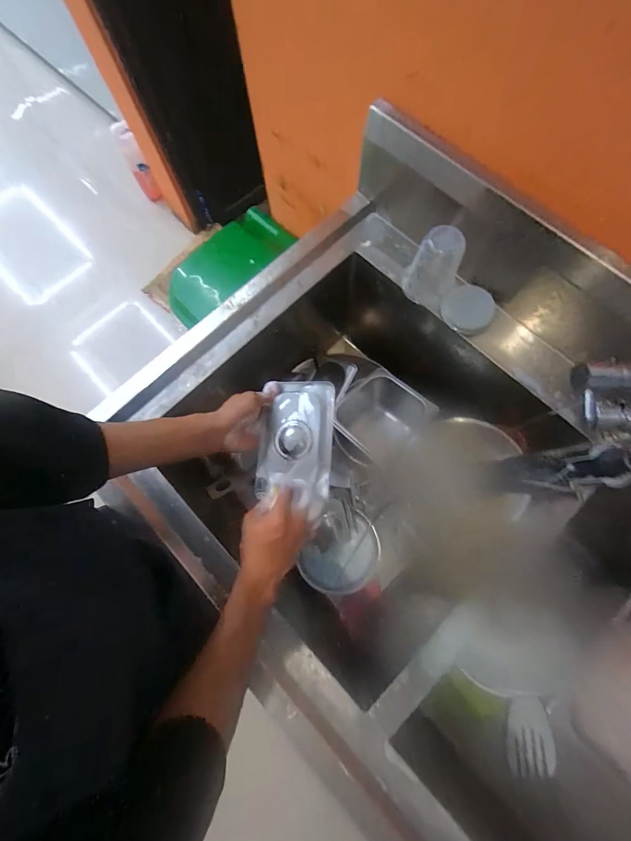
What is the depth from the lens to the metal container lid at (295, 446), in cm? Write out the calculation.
Edges: (313, 381), (302, 507)
Actual span across the line of sight ≈ 18.5 cm
Span in the image = √((313 - 302)² + (507 - 381)²) = 126 px
Focal length ≈ 330 px
Depth = focal length · actual span / span in the image = 330 · 18.5 / 126 = 48.5 cm
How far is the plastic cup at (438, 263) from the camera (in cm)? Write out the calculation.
Edges: (456, 227), (416, 303)
Actual span across the line of sight ≈ 14.0 cm
Span in the image = √((456 - 416)² + (303 - 227)²) = 86 px
Depth = focal length · actual span / span in the image = 330 · 14.0 / 86 = 53.7 cm
